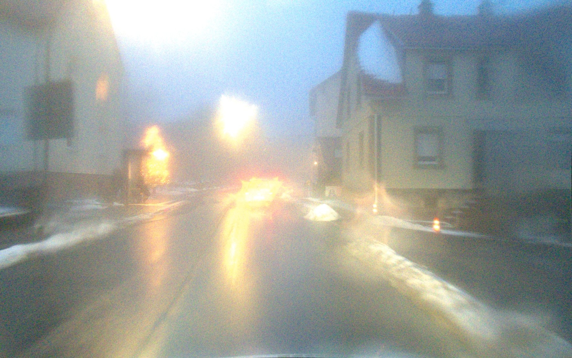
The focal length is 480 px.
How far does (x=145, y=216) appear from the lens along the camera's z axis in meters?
17.9

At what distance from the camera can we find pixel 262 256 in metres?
9.44

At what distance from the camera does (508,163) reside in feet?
59.7

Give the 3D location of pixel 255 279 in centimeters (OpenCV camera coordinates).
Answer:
(-54, 148, 723)

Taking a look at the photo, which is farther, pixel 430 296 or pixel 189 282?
pixel 189 282

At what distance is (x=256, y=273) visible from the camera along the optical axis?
775cm

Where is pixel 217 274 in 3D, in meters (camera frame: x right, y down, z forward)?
(-1.16, 1.48, 7.56)

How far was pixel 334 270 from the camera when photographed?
7.88 m

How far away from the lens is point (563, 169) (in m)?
19.7

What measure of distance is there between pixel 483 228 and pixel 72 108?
14785 millimetres

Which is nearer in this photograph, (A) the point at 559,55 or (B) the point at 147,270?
(B) the point at 147,270

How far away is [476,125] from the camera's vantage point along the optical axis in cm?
1902

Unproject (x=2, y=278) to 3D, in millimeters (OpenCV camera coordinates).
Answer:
(-4402, 1488, 7345)

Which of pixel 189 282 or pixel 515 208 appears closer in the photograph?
pixel 189 282

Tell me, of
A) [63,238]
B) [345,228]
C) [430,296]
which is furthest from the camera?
[345,228]

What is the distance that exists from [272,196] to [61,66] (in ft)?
37.5

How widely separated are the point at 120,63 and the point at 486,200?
70.2 feet

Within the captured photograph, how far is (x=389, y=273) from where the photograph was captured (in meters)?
7.54

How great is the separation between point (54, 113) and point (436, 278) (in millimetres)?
12021

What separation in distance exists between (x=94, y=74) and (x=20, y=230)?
565 inches

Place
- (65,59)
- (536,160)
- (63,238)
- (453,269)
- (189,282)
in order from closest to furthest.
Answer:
(189,282), (453,269), (63,238), (536,160), (65,59)

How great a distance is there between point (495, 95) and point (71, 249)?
16.7 meters

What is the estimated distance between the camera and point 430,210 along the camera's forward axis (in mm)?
19411
